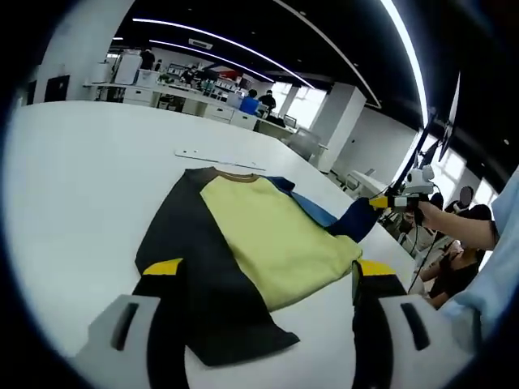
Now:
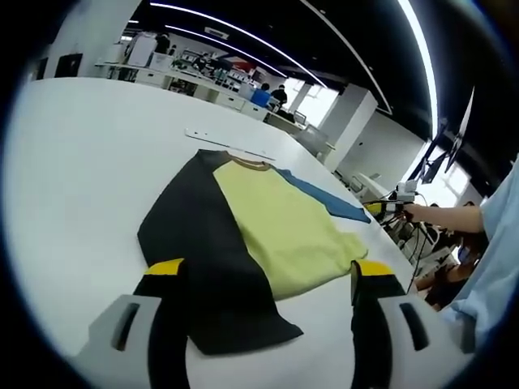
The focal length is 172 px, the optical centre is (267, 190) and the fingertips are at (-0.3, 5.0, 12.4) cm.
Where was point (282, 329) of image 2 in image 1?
[278, 337]
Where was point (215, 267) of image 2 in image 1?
[208, 284]
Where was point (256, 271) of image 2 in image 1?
[248, 286]
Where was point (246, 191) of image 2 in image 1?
[234, 206]
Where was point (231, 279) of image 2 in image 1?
[224, 294]
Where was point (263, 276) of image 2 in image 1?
[255, 290]
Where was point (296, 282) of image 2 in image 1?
[290, 292]
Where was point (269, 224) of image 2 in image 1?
[259, 238]
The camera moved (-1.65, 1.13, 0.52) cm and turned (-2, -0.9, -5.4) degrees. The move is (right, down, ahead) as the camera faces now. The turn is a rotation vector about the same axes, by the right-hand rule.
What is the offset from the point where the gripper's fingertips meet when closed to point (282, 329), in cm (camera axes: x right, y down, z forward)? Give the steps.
In image 1: (278, 337)
Lens distortion: too large to triangulate
Depth by eye ~ 12.8 cm
Right of the camera ~ 1.4 cm
Down from the camera ~ 13.9 cm
Offset = (right, down, depth) - fingertips = (1.4, 13.9, 12.8) - (-0.3, 5.0, 12.4) = (1.7, 8.9, 0.4) cm
Is that point where the fingertips would close? no
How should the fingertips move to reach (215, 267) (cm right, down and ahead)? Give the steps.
In image 1: (208, 284)
Lens distortion: too large to triangulate
Depth by eye ~ 14.4 cm
Right of the camera ~ -4.9 cm
Down from the camera ~ 7.2 cm
Offset = (right, down, depth) - fingertips = (-4.9, 7.2, 14.4) - (-0.3, 5.0, 12.4) = (-4.6, 2.2, 2.0) cm
Is that point where the fingertips would close? no
